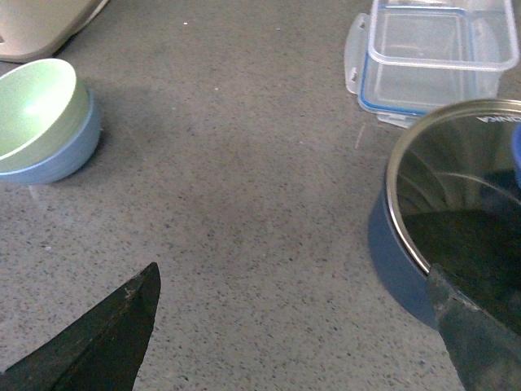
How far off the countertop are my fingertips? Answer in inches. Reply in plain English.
To bring its tips level with the countertop, the hand must descend 7.2 inches.
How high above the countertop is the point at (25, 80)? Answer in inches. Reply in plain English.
Relative to the countertop, the height of the point at (25, 80) is 2.4 inches.
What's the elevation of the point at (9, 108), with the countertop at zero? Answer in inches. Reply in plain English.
Measured up from the countertop, the point at (9, 108) is at 1.8 inches.
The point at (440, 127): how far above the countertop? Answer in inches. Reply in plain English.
Relative to the countertop, the height of the point at (440, 127) is 3.6 inches.
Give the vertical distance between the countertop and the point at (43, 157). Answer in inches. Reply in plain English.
Relative to the countertop, the height of the point at (43, 157) is 2.4 inches.
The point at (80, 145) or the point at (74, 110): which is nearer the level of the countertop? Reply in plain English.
The one that's lower is the point at (80, 145).
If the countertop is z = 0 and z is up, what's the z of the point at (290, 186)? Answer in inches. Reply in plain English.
The point at (290, 186) is 0.0 inches above the countertop.
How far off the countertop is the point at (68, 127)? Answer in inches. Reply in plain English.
Measured up from the countertop, the point at (68, 127) is at 2.7 inches.
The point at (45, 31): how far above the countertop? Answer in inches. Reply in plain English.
Relative to the countertop, the height of the point at (45, 31) is 1.5 inches.
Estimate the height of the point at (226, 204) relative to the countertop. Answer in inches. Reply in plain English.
Measured up from the countertop, the point at (226, 204) is at 0.0 inches.
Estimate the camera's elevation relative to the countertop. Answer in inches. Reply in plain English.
The lens's height over the countertop is 11.1 inches.
